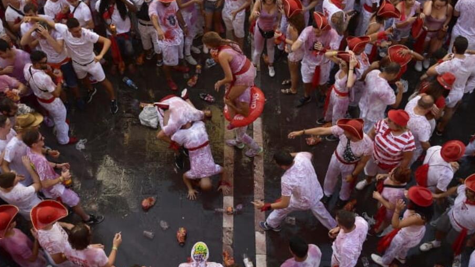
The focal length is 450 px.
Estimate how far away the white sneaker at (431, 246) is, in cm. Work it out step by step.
Opposite edges: (419, 248), (441, 242)
Real size across the view ≈ 35.6 cm
Apparent size = sqrt((441 - 419)^2 + (248 - 242)^2) = 23 px
Depth = focal length * real size / apparent size = 450 * 35.6 / 23 = 696.5 cm
